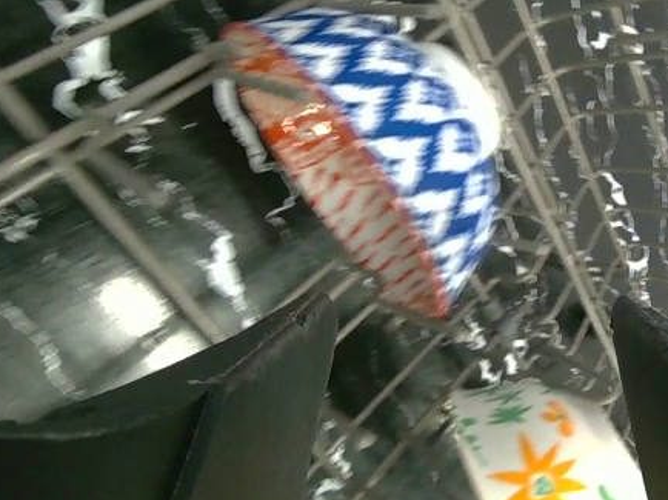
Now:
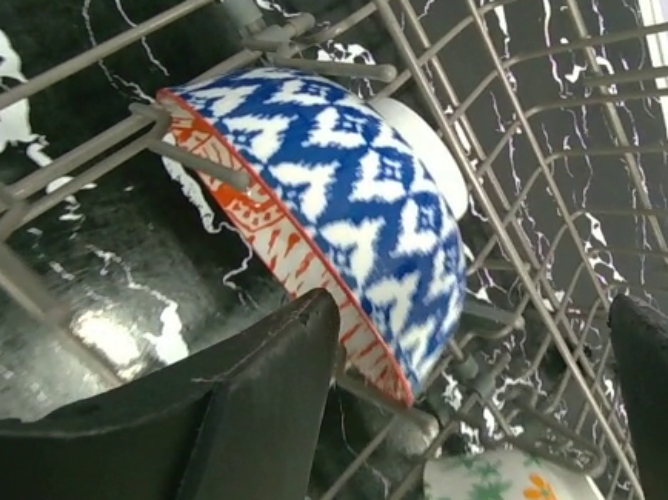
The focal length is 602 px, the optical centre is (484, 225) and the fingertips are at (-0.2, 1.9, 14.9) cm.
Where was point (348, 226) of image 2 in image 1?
[395, 142]
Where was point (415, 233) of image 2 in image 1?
[453, 153]
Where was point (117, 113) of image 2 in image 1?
[182, 53]
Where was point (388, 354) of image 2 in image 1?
[426, 270]
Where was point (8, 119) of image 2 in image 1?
[90, 55]
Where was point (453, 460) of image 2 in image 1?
[476, 390]
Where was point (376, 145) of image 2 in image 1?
[420, 74]
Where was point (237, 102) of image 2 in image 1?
[299, 31]
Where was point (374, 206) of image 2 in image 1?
[418, 127]
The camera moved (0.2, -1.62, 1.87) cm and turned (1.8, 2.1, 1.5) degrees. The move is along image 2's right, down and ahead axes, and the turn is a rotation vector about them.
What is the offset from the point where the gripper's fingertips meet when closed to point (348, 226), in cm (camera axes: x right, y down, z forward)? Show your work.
In image 1: (395, 142)
Lens distortion: small
With the camera's turn undone = (395, 142) rotated by (-1.8, -2.1, -1.5) degrees = (371, 163)
Disparity in y = 163 - 226 = -63 px
Pixels from centre = 163 - 225 = -62 px
Depth = (focal length * move down - pixels from centre * move ahead) / disparity = (602 * (-1.62) - (-62) * 1.87) / (-63) = (-975.24 - (-115.94)) / (-63) = -859.3 / (-63) = 13.6 cm
Right of the camera = (x - centre x) * depth / focal length = (348 - 484) * 13.6 / 602 = -3.1 cm
Down from the camera = (y - centre y) * depth / focal length = (226 - 225) * 13.6 / 602 = 0.0 cm
From the fingertips = (right, down, depth) - fingertips = (-3.1, 0.0, 13.6) - (-0.2, 1.9, 14.9) = (-2.9, -1.9, -1.3) cm
Between the fingers? no
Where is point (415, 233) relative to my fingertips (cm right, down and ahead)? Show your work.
In image 1: (453, 153)
Lens distortion: small
With the camera's turn undone = (453, 153) rotated by (-1.8, -2.1, -1.5) degrees = (429, 173)
Disparity in y = 173 - 233 = -60 px
Pixels from centre = 173 - 225 = -52 px
Depth = (focal length * move down - pixels from centre * move ahead) / disparity = (602 * (-1.62) - (-52) * 1.87) / (-60) = (-975.24 - (-97.24)) / (-60) = -878 / (-60) = 14.6 cm
Right of the camera = (x - centre x) * depth / focal length = (415 - 484) * 14.6 / 602 = -1.7 cm
Down from the camera = (y - centre y) * depth / focal length = (233 - 225) * 14.6 / 602 = 0.2 cm
From the fingertips = (right, down, depth) - fingertips = (-1.7, 0.2, 14.6) - (-0.2, 1.9, 14.9) = (-1.5, -1.7, -0.3) cm
Between the fingers? maybe
